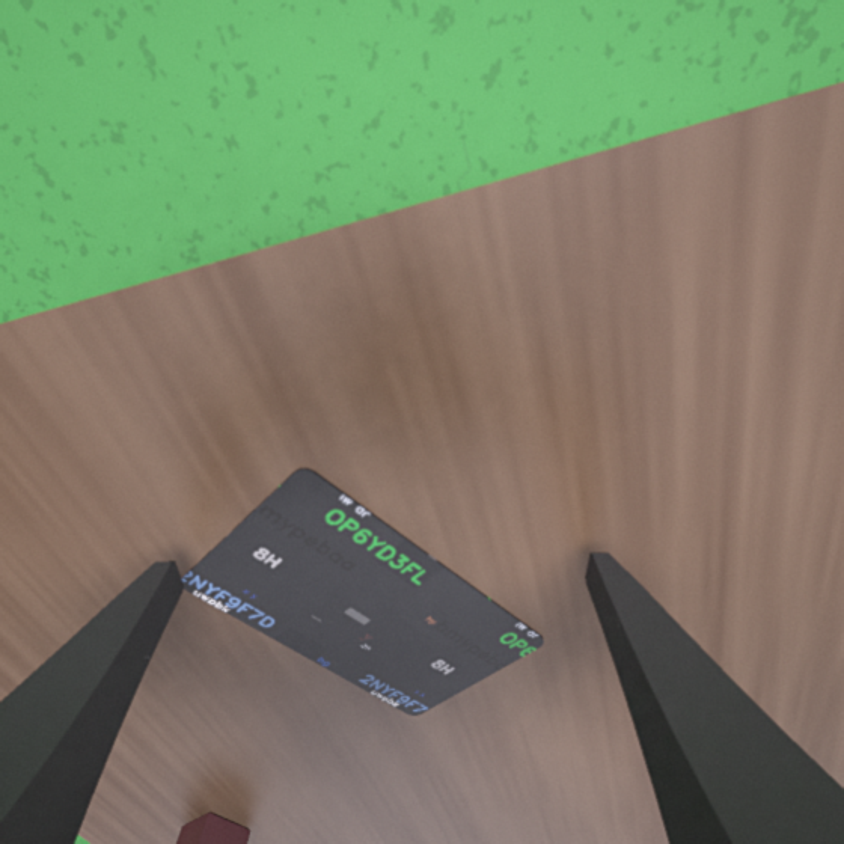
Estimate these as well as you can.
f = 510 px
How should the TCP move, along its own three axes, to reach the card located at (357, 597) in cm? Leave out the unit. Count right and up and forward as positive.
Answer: (-0.8, -1.6, 0.5)
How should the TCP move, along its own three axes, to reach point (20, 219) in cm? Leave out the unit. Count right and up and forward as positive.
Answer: (-6.0, 7.7, 0.8)
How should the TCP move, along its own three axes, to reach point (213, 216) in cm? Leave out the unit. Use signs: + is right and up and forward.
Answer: (-2.7, 7.8, 0.7)
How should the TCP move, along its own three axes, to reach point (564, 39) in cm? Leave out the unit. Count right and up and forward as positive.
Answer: (3.0, 10.2, 0.6)
